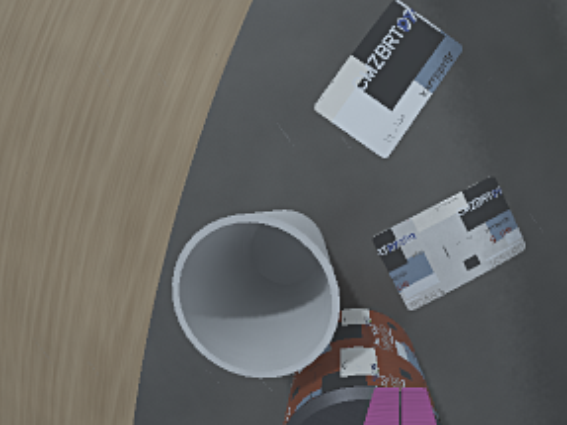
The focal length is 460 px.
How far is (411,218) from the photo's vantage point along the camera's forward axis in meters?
0.273

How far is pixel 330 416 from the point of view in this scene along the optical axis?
181 mm

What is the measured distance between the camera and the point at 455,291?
0.276m

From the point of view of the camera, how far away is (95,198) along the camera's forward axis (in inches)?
11.93

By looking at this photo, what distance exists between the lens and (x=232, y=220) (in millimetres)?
183

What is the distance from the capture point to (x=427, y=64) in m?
0.260

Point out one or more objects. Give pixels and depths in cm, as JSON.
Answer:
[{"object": "cup", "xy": [257, 293], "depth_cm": 26.3}, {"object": "card", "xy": [449, 244], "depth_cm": 27.2}, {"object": "can", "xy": [344, 402], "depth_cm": 17.9}]

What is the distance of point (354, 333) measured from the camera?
24.1 centimetres
